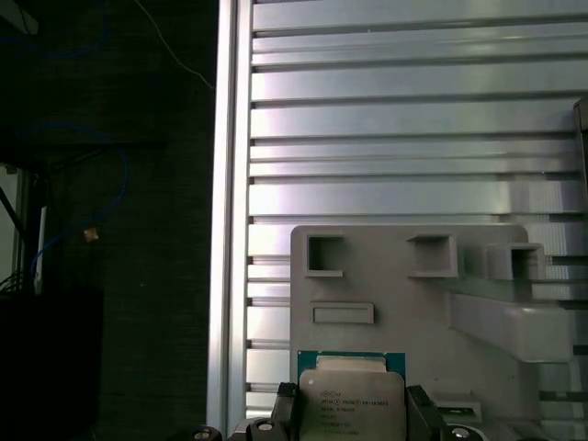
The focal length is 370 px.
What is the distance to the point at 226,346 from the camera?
347mm

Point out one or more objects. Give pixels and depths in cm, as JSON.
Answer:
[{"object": "cpu", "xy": [351, 398], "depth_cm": 14.5}]

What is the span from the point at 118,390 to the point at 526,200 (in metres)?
1.39

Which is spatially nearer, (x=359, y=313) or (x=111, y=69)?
(x=359, y=313)

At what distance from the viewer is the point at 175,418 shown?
125.2 cm

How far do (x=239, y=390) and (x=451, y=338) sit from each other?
0.20 meters

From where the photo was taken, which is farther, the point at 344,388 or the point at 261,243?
the point at 261,243

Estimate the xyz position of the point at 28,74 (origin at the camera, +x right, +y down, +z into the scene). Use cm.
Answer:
(-103.3, -58.4, 139.1)

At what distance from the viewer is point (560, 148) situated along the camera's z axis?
0.35 metres

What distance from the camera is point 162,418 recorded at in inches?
49.37

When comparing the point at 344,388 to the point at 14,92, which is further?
the point at 14,92

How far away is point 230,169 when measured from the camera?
36.3cm

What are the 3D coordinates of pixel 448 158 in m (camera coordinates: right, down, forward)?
(0.150, -0.066, 0.355)

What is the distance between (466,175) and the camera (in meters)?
0.35

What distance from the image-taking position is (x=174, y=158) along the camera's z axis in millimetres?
1323

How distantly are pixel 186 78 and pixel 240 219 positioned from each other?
3.893 ft

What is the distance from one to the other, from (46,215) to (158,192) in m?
0.43

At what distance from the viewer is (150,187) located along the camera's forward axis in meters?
1.32
